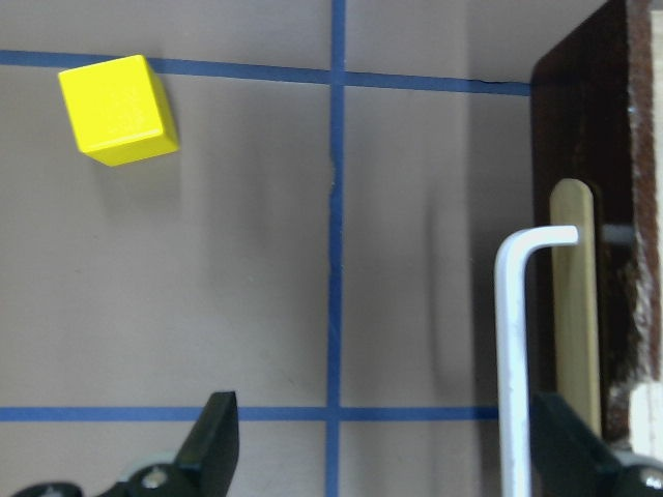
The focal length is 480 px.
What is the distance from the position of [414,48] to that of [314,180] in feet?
0.42

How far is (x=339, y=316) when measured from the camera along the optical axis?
13.79 inches

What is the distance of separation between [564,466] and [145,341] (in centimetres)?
28.7

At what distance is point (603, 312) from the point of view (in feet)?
0.70

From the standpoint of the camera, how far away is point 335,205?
35.2 centimetres

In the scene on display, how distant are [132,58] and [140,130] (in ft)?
0.15

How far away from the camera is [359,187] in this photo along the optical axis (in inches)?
13.93

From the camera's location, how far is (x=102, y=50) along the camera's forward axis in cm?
33.7

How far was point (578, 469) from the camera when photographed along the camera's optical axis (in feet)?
0.38

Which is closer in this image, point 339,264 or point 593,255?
point 593,255

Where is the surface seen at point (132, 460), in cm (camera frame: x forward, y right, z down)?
(33.3, -14.2, 14.8)

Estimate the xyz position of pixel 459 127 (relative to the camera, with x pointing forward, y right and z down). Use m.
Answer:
(0.361, 0.093, -0.090)

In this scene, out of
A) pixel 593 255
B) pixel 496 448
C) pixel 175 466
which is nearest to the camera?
pixel 175 466

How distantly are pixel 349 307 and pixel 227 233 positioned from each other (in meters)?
0.10

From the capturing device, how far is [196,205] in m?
0.34

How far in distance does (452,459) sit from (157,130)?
0.31 m

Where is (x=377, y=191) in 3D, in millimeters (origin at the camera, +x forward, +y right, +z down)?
(355, 31, -42)

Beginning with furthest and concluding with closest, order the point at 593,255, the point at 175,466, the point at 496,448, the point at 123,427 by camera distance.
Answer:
the point at 496,448 → the point at 123,427 → the point at 593,255 → the point at 175,466

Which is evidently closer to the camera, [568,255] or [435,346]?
[568,255]

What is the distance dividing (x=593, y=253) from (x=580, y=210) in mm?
21

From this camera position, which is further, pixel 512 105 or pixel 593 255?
pixel 512 105

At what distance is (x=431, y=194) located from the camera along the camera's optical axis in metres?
0.36

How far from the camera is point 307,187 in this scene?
13.77 inches
